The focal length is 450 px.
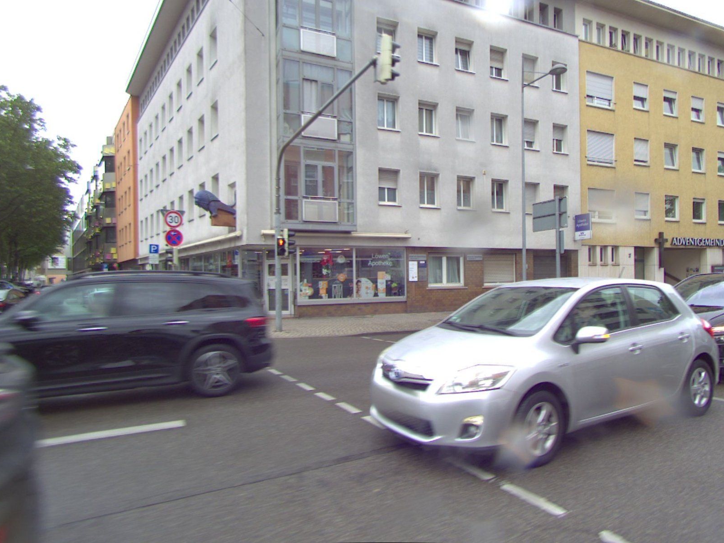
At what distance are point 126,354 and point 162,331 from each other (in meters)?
0.68

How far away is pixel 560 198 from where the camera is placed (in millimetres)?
17723

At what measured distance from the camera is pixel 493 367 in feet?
12.1

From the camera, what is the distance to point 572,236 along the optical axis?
71.6ft

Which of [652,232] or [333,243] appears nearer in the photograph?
[333,243]

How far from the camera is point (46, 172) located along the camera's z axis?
4012cm

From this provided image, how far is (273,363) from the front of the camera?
6.45m

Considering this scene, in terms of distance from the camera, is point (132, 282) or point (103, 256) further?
point (103, 256)

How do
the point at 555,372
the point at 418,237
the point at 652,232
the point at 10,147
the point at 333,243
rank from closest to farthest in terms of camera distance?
the point at 555,372 → the point at 333,243 → the point at 418,237 → the point at 652,232 → the point at 10,147

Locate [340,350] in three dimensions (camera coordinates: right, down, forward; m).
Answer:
(-0.53, 1.96, 11.61)

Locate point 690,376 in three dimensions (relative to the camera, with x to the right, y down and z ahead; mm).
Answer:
(3612, 1108, 4669)

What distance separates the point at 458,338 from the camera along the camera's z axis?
16.7ft

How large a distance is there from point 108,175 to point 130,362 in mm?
46158

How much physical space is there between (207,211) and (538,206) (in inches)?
531

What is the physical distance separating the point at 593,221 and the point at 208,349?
72.8 ft

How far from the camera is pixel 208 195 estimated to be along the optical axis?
19708mm

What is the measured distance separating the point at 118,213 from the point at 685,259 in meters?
44.0

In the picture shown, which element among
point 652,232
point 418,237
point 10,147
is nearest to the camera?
point 418,237

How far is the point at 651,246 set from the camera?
24.5 meters

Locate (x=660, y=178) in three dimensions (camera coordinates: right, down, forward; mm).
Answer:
(17244, -5185, 24732)

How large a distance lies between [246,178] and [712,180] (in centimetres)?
2790

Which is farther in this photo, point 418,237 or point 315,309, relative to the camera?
point 418,237

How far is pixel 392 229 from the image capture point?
18344 mm
